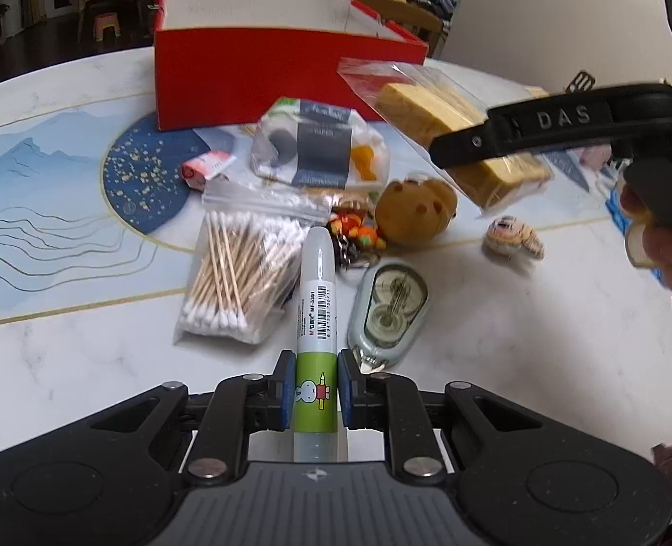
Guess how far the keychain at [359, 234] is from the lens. 10.1 inches
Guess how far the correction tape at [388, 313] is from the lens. 9.0 inches
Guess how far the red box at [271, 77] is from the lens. 12.3 inches
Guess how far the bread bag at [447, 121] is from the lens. 7.5 inches
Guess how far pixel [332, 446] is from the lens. 4.9 inches
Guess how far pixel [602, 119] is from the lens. 3.8 inches
